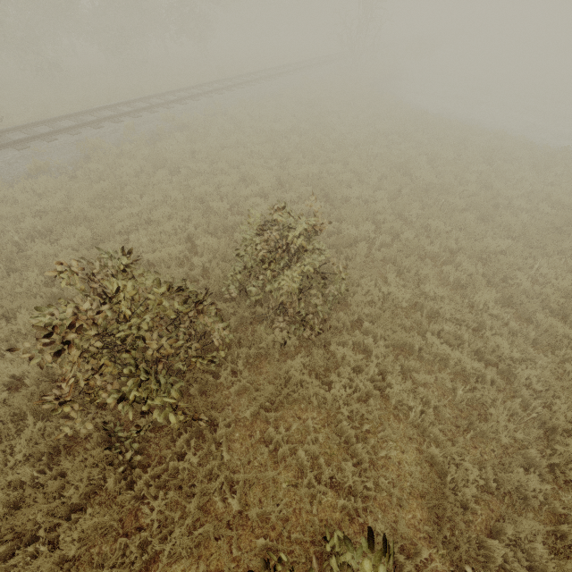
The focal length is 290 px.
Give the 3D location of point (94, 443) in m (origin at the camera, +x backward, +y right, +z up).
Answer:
(-4.27, -2.86, -2.35)

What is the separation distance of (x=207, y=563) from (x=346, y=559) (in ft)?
5.70

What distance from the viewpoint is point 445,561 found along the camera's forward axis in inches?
144

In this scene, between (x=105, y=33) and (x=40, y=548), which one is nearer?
(x=40, y=548)

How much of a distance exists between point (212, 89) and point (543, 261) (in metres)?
18.3

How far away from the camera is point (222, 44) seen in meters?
34.6

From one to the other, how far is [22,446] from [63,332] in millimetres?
2019

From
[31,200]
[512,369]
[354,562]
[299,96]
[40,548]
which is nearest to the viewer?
[354,562]

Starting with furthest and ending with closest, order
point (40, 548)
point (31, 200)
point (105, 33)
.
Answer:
1. point (105, 33)
2. point (31, 200)
3. point (40, 548)

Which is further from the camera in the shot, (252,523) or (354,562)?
(252,523)

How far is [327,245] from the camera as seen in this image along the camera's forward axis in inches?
310

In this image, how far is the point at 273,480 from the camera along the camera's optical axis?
4.25 m

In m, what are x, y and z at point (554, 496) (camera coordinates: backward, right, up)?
(-4.23, 3.97, -3.11)

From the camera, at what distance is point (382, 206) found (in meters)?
9.70

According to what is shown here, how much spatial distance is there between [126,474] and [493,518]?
17.2 feet

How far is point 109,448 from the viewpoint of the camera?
4.02 m

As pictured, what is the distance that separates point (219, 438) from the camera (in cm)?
445

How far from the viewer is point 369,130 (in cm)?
1434

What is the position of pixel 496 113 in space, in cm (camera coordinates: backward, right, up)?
(-1944, 1430, 1175)

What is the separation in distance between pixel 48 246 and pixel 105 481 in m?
5.78

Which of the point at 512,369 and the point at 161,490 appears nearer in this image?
the point at 161,490

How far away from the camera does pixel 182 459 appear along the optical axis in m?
4.39
